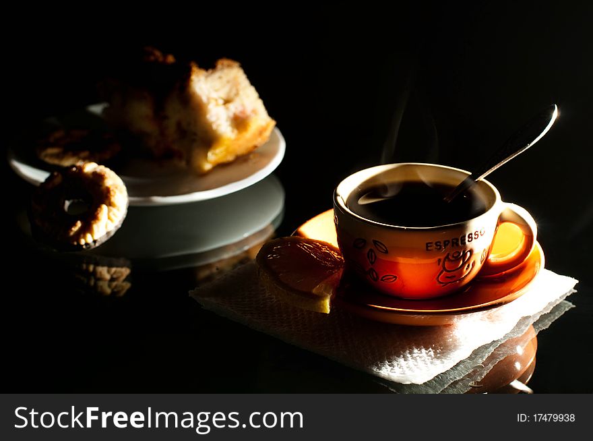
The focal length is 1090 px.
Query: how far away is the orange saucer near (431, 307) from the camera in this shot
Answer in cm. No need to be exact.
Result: about 45 centimeters
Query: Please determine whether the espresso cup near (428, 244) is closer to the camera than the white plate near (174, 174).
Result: yep
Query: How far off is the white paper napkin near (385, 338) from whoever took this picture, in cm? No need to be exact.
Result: about 46 centimeters
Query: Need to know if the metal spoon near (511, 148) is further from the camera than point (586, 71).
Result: nope
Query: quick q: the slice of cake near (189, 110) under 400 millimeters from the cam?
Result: nope
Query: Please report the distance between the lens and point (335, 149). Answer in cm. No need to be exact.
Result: about 70 centimeters
